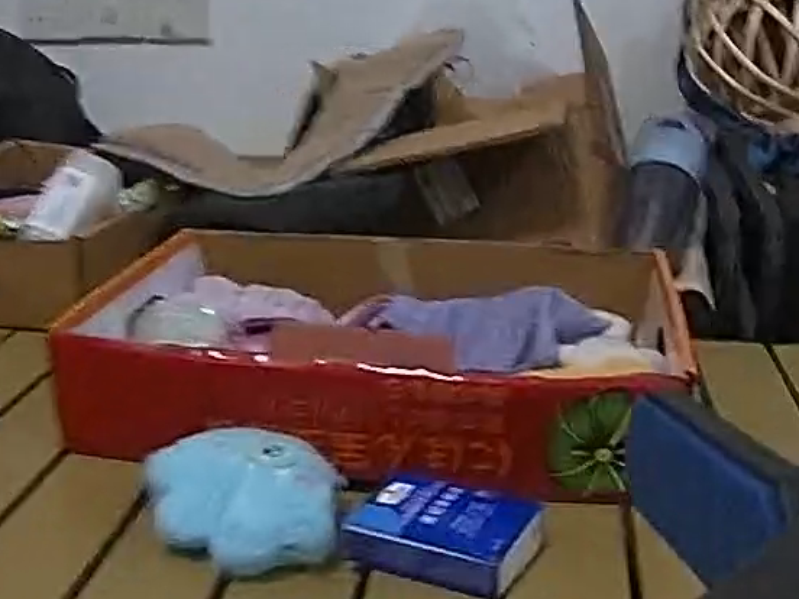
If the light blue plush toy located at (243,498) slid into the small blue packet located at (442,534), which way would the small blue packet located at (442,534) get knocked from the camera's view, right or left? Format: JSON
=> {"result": "right"}
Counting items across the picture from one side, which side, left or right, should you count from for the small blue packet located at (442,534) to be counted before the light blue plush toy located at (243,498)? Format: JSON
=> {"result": "right"}
